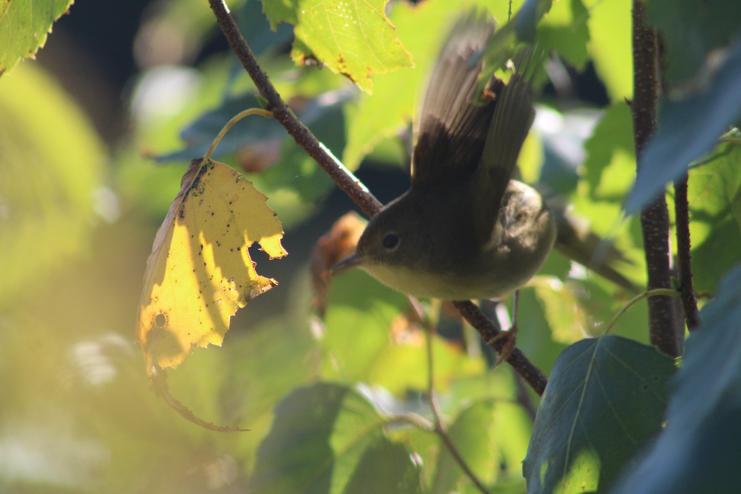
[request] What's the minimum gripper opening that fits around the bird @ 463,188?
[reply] 40 mm wide.
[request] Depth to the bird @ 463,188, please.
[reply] Approximately 318 mm.
